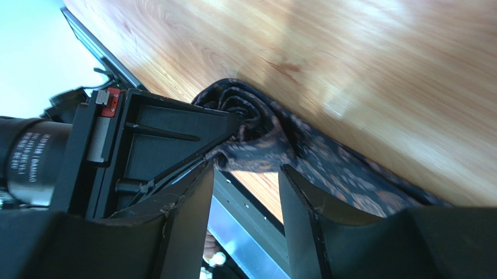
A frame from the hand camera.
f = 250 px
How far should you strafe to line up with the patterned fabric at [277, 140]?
Right 2.0 centimeters
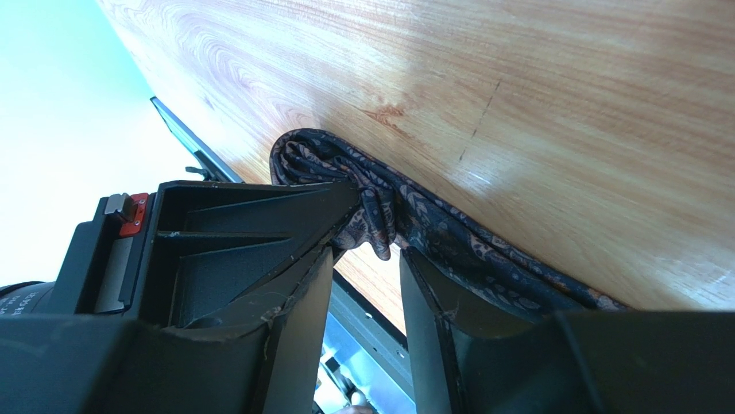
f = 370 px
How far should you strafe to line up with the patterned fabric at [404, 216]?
Right 1.7 centimeters
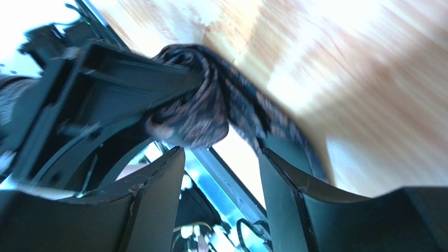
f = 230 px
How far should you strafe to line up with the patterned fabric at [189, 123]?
Left 2.1 centimeters
